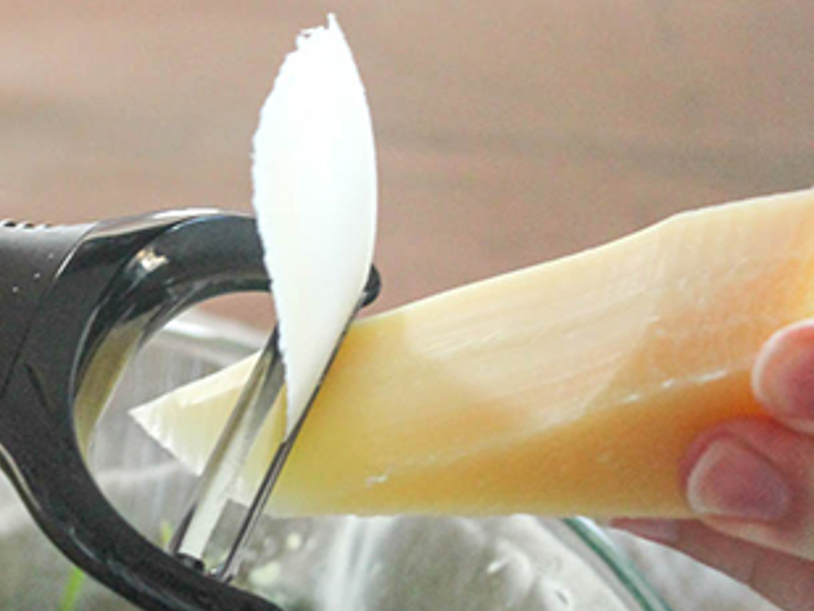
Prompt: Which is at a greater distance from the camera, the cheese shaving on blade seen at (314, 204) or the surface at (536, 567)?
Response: the surface at (536, 567)

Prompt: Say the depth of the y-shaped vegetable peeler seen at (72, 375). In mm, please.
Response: 369 mm

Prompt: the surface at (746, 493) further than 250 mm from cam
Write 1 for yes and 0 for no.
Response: 1

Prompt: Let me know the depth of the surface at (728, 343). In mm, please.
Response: 353 mm

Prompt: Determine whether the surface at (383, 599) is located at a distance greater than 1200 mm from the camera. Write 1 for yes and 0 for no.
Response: 0

